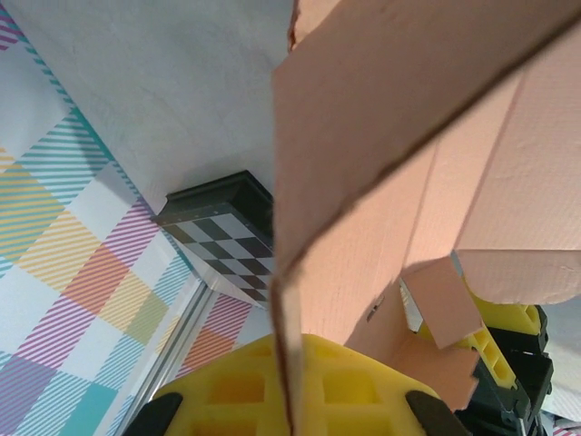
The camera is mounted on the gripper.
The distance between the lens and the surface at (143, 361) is 710 mm.
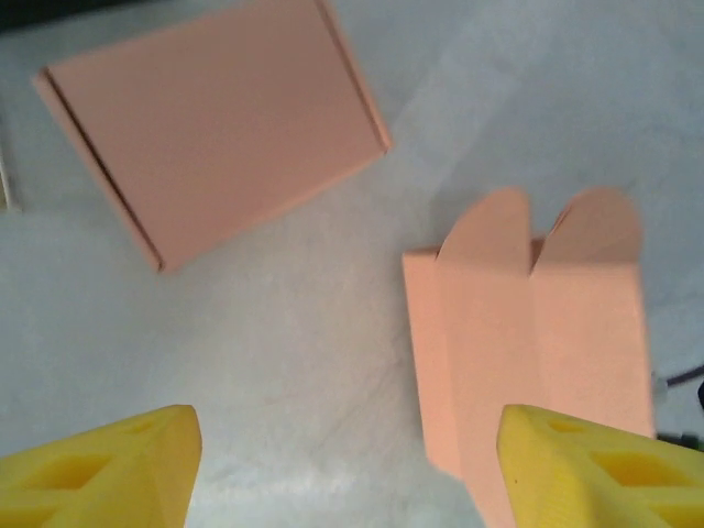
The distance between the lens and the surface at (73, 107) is 194 mm.
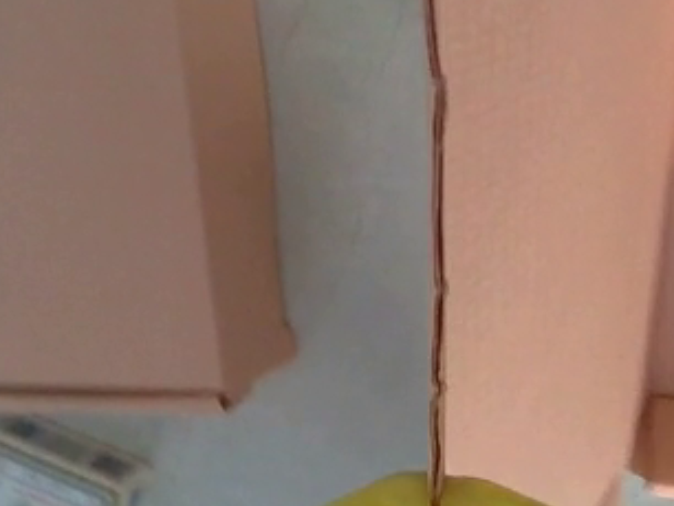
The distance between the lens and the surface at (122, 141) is 255 mm.
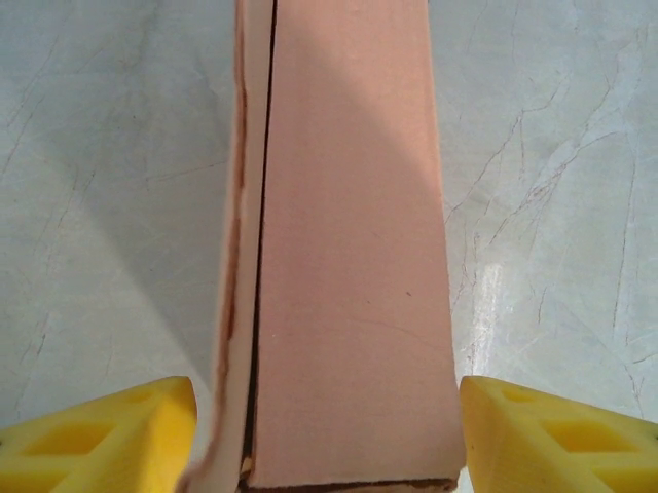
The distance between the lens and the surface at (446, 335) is 77 mm.
